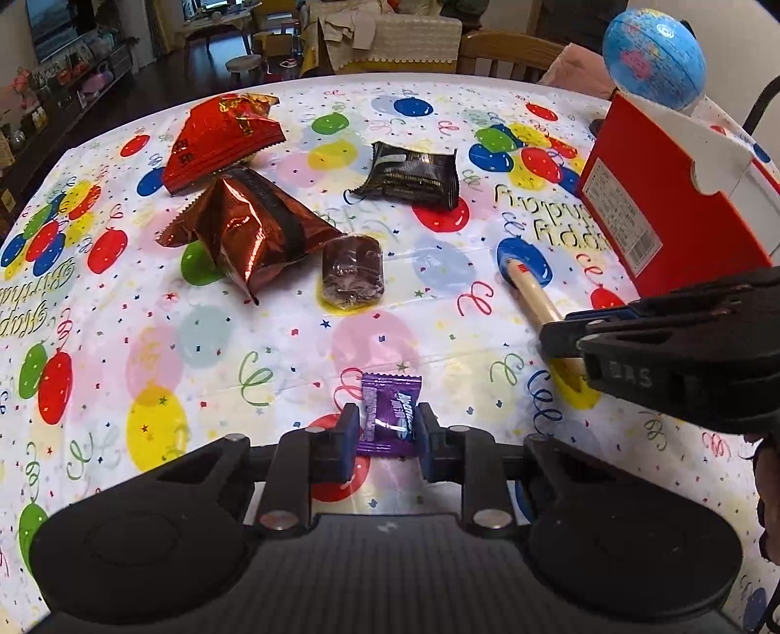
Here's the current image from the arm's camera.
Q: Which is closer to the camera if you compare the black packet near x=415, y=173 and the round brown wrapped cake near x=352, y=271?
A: the round brown wrapped cake
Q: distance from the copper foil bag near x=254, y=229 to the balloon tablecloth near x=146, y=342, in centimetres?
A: about 9.5 cm
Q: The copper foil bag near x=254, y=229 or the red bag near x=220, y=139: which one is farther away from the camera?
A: the red bag
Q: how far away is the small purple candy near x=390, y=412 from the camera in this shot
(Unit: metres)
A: about 0.159 m
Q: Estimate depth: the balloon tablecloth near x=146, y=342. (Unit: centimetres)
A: about 18.2 cm
